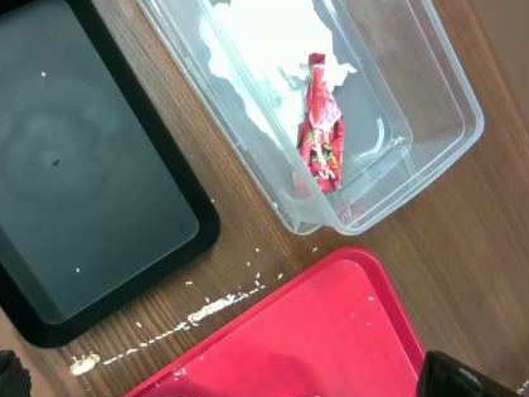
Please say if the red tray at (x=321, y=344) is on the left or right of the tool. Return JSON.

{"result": "right"}

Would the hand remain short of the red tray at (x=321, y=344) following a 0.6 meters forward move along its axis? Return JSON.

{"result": false}

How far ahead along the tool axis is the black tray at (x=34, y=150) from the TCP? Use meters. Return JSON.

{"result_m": 0.275}

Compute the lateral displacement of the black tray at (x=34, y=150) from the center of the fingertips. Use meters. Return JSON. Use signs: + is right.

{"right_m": -0.163}

